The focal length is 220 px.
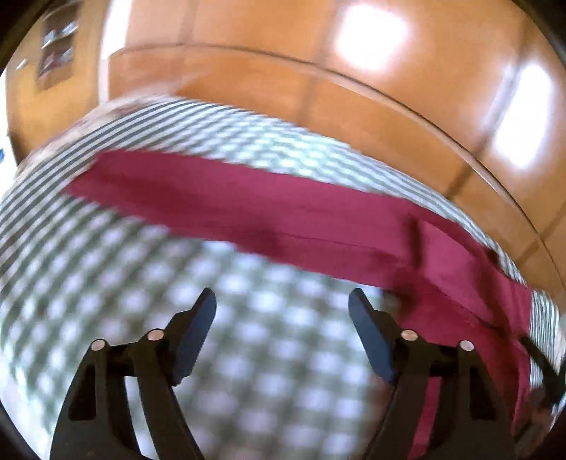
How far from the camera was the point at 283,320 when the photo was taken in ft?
0.47

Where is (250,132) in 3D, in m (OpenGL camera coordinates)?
(-0.051, 0.164, -0.311)

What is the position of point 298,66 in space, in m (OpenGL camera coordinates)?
(0.030, 0.343, -0.338)

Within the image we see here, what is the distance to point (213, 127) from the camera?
297 millimetres

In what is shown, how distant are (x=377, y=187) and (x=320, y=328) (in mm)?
240

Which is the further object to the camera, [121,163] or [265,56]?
[265,56]

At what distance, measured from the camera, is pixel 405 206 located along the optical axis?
276mm

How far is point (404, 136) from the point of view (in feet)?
1.16

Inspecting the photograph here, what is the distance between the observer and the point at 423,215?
277 millimetres

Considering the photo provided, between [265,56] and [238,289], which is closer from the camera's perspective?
[238,289]

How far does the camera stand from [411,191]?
1.065 feet

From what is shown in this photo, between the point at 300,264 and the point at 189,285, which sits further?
the point at 300,264

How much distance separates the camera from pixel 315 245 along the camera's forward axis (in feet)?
0.63

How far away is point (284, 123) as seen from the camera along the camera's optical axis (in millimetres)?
363

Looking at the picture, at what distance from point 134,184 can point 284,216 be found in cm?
15.9

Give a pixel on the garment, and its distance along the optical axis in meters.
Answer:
(283,216), 0.203 meters

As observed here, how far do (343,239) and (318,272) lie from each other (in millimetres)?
48

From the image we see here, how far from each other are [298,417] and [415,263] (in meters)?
0.19
